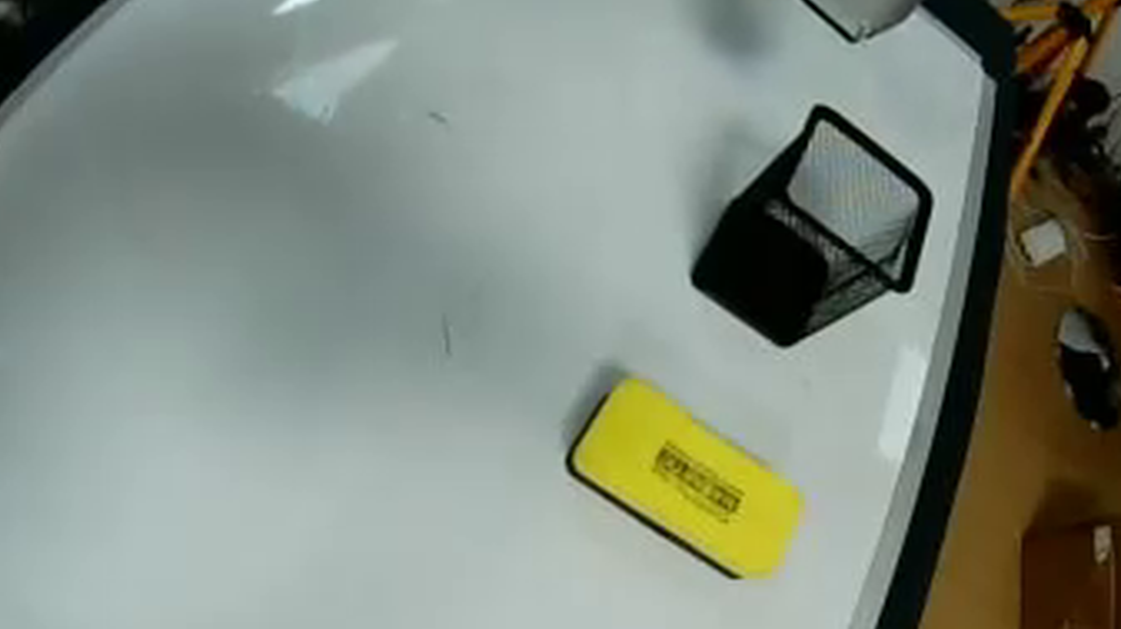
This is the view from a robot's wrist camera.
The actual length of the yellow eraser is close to 4.4 inches.
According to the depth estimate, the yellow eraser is 12.5 inches from the camera.
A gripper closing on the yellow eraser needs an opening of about 2.0 inches.
